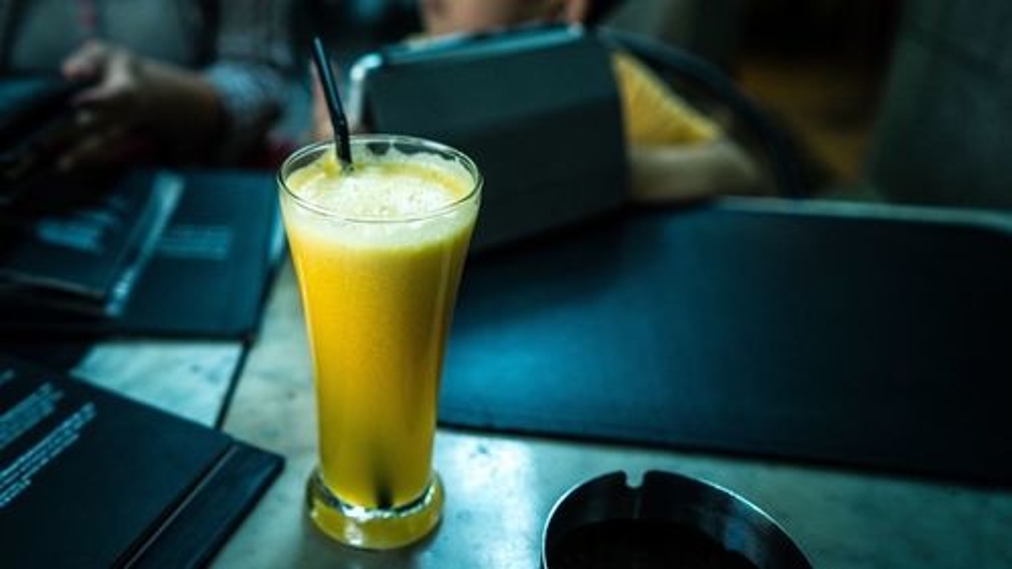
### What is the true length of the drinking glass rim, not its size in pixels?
around 8.4 cm

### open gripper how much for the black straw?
around 0.5 cm

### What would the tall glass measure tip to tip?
around 16.3 cm

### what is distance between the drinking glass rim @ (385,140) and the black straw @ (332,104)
around 3.0 cm

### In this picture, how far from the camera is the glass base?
around 53.8 cm

